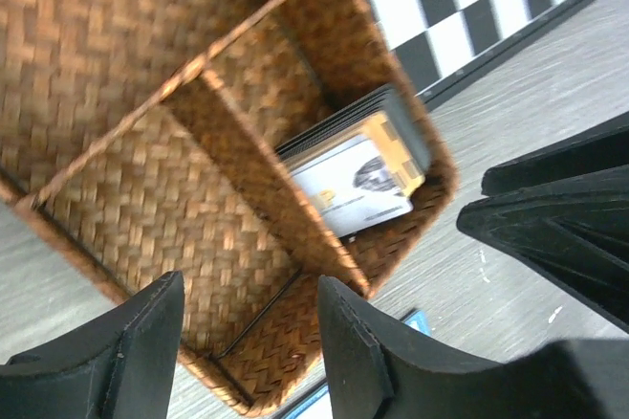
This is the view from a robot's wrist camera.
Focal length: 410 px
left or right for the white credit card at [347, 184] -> Right.
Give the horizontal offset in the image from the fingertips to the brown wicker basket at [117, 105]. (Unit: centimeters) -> Left 7.6 centimeters.
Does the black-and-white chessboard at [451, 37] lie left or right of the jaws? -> Right.
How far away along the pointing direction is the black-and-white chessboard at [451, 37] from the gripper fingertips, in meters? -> 0.210 meters.
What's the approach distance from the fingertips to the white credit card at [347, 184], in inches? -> 3.8 inches.
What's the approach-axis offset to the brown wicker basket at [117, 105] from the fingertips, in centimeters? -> 12.5 centimeters.
